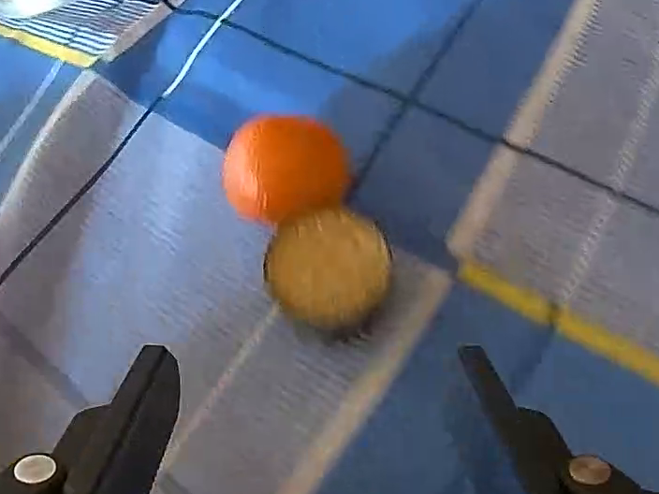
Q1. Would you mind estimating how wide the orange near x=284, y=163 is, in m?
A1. Around 0.04 metres across.

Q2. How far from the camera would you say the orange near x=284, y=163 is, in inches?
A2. The depth is 7 inches.

